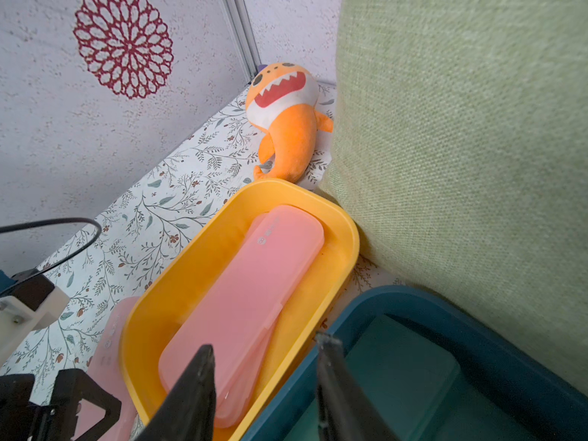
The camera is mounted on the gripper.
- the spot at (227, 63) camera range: 603 millimeters
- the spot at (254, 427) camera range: 183 millimeters
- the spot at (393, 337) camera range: 215 millimeters
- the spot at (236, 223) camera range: 321 millimeters
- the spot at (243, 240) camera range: 335 millimeters
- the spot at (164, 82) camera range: 515 millimeters
